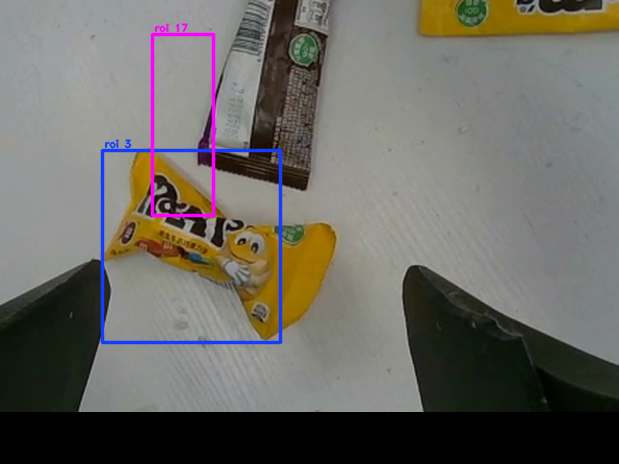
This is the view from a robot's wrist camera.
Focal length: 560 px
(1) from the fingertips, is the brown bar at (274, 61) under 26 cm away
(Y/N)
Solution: Y
